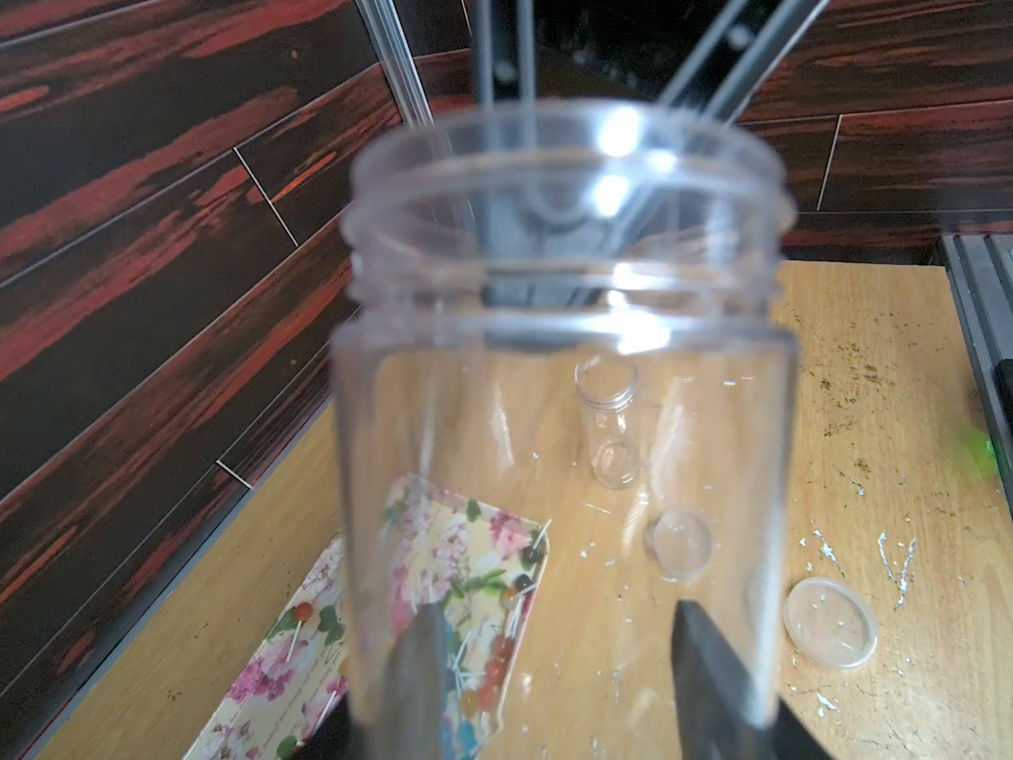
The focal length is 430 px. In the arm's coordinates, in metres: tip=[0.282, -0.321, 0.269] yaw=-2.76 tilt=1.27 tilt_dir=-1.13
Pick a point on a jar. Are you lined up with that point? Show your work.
Jar: pixel (559, 396)
Spot straight below the gripper: (552, 626)
Gap right in the image ≈ 0.012 m
Gap up in the image ≈ 0.023 m
Image right, in the arm's axes = (cos(yaw), sin(yaw)) = (cos(-2.76), sin(-2.76)) = (-0.928, -0.372)
Image up, in the arm's axes = (-sin(yaw), cos(yaw)) = (0.372, -0.928)
Move = gap right * image right + gap up * image up = 0.012 * (-0.928, -0.372) + 0.023 * (0.372, -0.928) = (-0.003, -0.026) m
Goal = tip + move = (0.282, -0.321) + (-0.003, -0.026) = (0.279, -0.347) m
Length of the move = sqrt((-0.003)^2 + (-0.026)^2) = 0.026 m
Lined up (within 0.02 m)? 0.026 >= 0.02, so no
